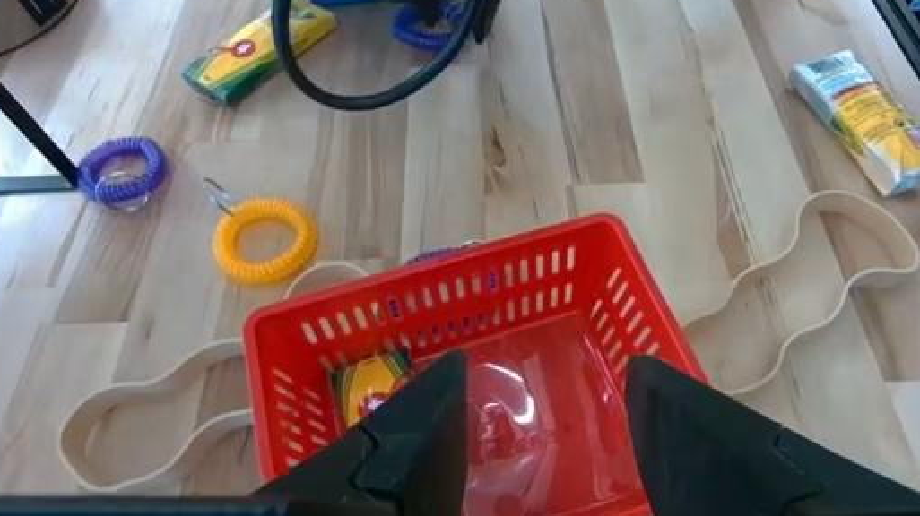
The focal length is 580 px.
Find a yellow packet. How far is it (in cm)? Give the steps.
Position in the image: (897, 154)
Edge pixels: (845, 145), (895, 100)
Size in pixels = sqrt((895 - 845)^2 + (145 - 100)^2) = 67 px
Actual size ≈ 3.4 cm
Depth = focal length * actual size / size in pixels = 580 * 3.4 / 67 = 29.4 cm
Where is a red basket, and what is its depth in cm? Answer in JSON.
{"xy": [544, 300], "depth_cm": 26.4}
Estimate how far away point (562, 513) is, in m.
0.231
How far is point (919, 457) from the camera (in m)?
0.240
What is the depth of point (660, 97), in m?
0.352
